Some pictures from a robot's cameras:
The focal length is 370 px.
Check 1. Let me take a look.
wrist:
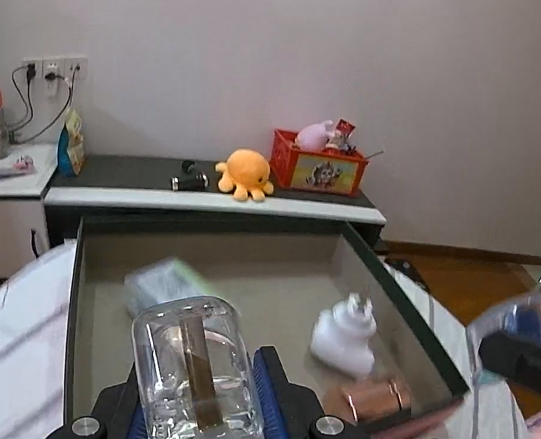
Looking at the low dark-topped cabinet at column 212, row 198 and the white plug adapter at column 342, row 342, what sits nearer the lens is the white plug adapter.
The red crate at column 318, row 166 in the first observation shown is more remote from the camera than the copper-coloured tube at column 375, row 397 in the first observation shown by 110 centimetres.
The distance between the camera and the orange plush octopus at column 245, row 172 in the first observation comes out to 117 centimetres.
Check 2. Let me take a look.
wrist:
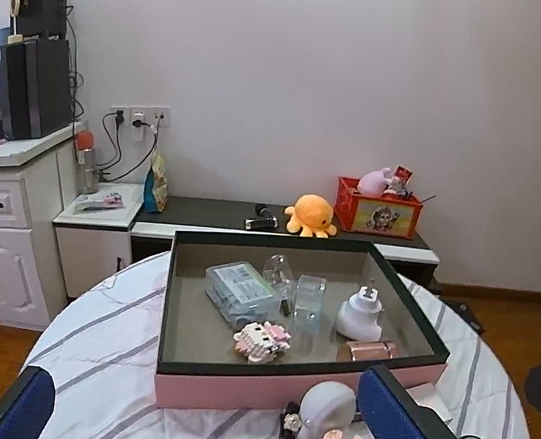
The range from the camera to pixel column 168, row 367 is 26 centimetres.
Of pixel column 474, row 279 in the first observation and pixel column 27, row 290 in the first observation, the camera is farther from pixel column 474, row 279 in the first observation.
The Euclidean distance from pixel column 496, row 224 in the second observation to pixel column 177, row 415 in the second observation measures 198 centimetres.
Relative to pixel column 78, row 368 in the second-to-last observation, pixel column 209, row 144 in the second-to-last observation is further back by 120 centimetres.
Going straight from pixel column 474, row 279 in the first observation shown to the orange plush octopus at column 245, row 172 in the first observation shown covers 165 centimetres.
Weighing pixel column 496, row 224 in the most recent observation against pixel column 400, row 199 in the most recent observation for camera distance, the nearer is pixel column 400, row 199 in the most recent observation.
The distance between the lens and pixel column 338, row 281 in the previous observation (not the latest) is 40 centimetres.
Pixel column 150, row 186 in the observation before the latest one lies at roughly 113 centimetres from the camera.
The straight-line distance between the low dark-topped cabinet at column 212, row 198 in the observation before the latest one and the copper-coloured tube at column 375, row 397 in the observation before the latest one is 98 centimetres.
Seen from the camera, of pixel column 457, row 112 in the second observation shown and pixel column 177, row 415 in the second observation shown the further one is pixel column 457, row 112 in the second observation shown.
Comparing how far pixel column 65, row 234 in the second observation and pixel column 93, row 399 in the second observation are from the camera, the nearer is pixel column 93, row 399 in the second observation.
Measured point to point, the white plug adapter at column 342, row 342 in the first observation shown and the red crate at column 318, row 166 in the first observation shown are 109 centimetres apart.
